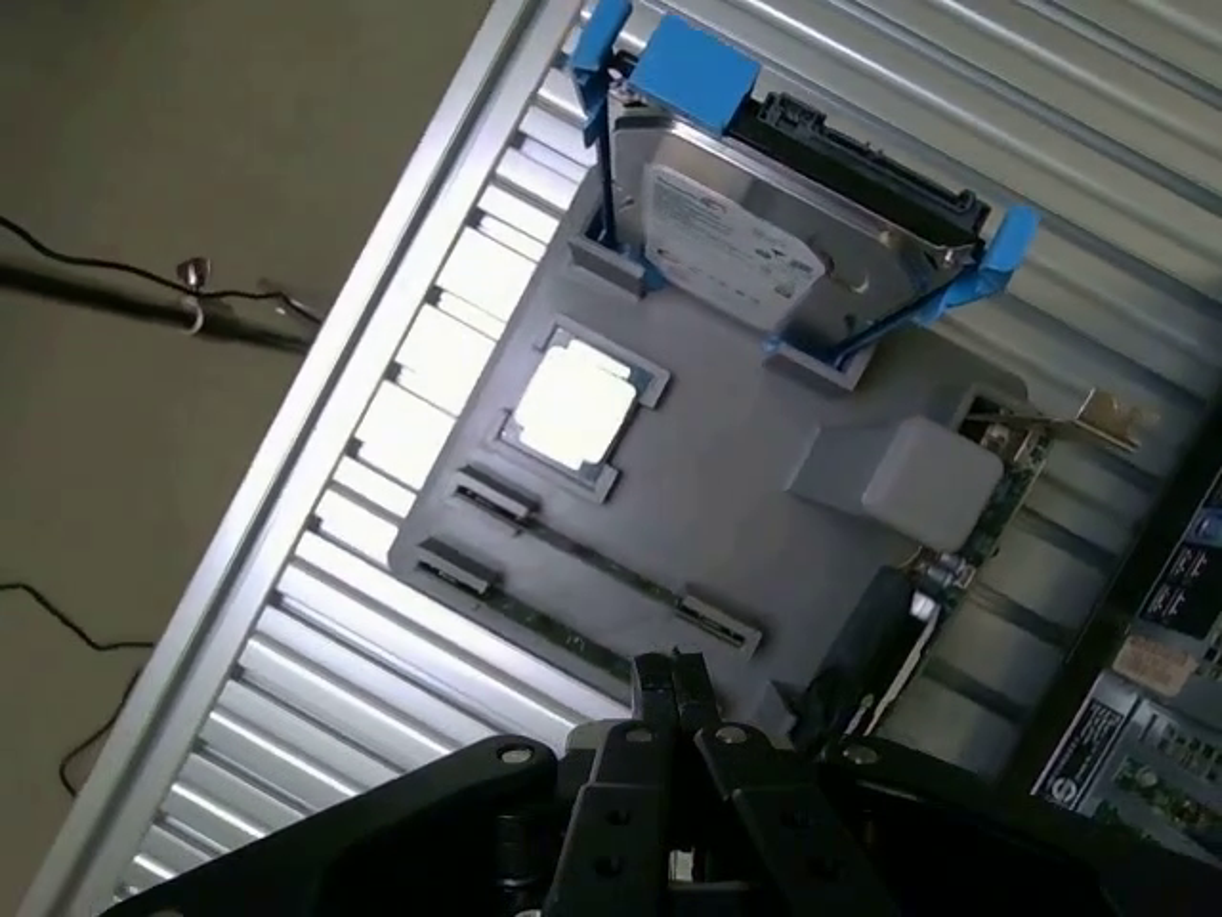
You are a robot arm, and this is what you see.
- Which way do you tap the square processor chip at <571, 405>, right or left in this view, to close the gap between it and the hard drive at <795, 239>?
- right
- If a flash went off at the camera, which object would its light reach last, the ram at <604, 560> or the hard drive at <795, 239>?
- the ram
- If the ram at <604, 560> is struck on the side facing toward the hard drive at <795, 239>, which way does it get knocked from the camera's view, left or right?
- left
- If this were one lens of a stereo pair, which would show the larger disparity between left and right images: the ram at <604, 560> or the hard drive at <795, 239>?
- the hard drive
